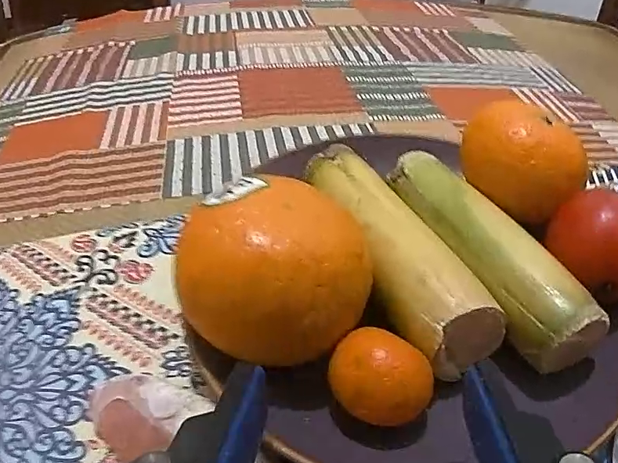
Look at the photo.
In standard image coordinates, where y grows downward, which of the small mandarin at x=381, y=375 or the red tomato at x=598, y=244 has the larger y value?
a) the small mandarin
b) the red tomato
Answer: a
From the camera's angle, does the red tomato at x=598, y=244 head right if it's pushed at the small mandarin at x=381, y=375?
a) yes
b) no
Answer: b
Which would a vertical shutter slit moving right-to-left across the frame expose last, the red tomato at x=598, y=244 or the small mandarin at x=381, y=375?
a) the small mandarin
b) the red tomato
Answer: a
